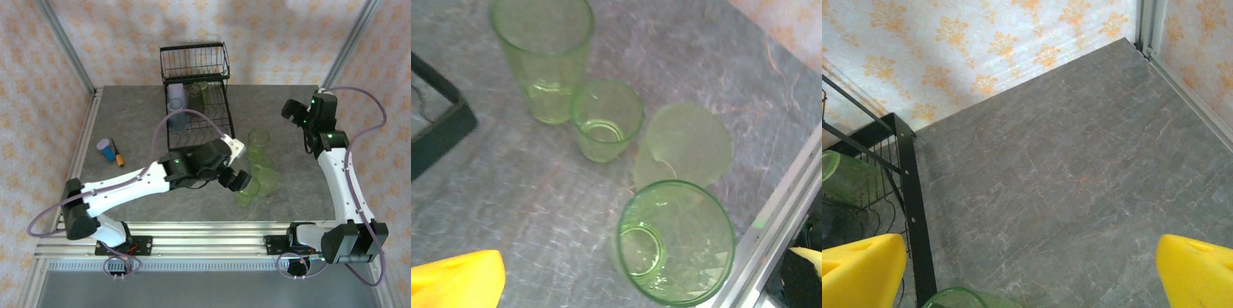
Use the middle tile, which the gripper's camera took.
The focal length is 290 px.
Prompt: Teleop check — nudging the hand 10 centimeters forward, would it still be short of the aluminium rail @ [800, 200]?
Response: Yes.

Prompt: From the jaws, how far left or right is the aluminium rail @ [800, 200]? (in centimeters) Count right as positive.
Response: 21.6

